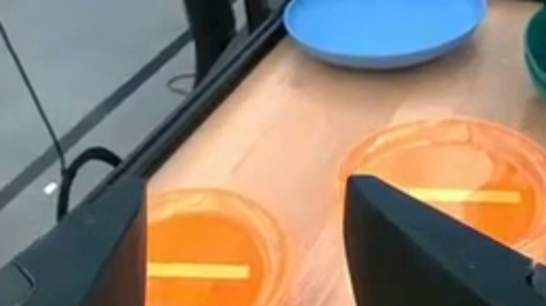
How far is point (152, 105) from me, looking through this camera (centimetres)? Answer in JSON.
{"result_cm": 233.5}
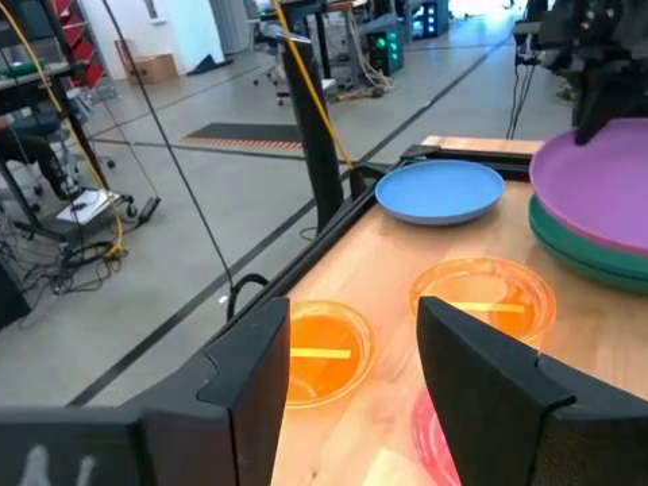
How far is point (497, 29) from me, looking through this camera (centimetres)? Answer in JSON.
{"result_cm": 585.6}
